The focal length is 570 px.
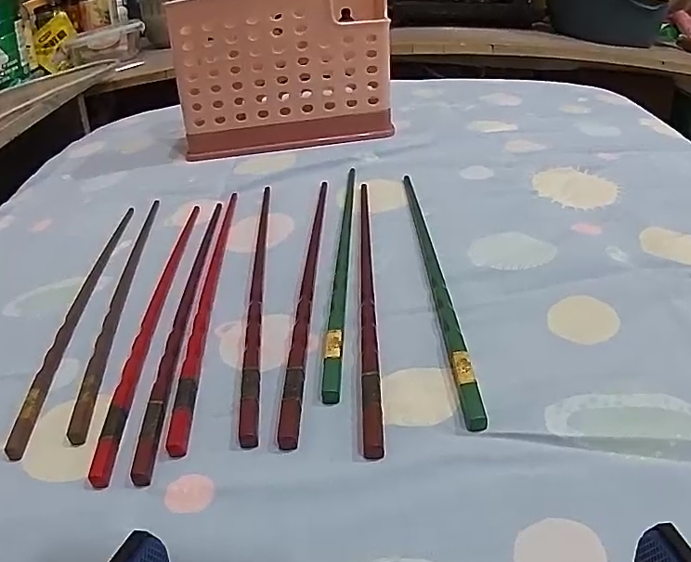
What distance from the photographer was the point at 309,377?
0.777 ft

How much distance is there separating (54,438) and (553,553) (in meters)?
0.203

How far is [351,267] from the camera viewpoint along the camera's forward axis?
308 mm

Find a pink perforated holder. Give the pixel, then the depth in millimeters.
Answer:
[286, 64], 457 millimeters

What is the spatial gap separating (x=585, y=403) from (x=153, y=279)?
0.788 feet

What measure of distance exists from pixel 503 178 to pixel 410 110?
0.204 metres

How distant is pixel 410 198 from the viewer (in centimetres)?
37.1

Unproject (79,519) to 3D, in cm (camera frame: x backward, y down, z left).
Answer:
(-18.2, 8.3, 10.0)

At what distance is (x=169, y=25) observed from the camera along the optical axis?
43.9 cm

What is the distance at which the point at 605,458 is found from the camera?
181mm

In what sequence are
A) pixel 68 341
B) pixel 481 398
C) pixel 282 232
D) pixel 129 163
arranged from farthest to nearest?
1. pixel 129 163
2. pixel 282 232
3. pixel 68 341
4. pixel 481 398

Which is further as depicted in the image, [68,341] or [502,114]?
[502,114]

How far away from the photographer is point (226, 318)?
280 mm

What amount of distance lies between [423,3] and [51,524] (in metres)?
0.995

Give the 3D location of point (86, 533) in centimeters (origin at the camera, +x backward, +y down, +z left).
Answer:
(-17.7, 8.5, 9.5)

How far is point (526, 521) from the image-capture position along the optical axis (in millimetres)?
164

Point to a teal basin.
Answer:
[602, 13]

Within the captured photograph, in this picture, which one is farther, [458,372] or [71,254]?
[71,254]

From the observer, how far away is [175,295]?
30.3cm
